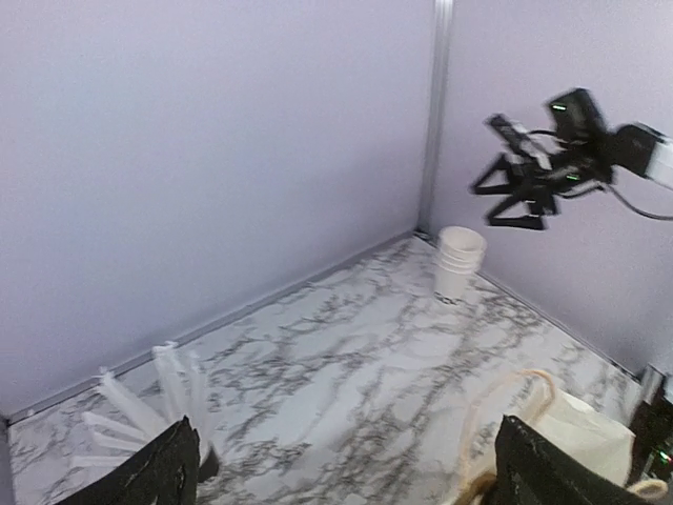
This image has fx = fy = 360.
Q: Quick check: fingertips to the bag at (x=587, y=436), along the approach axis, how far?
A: 10.9 cm
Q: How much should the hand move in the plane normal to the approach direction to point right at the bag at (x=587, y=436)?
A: 24.4 cm to the right; 18.5 cm down
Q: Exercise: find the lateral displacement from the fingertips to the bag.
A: 24.4 cm to the right
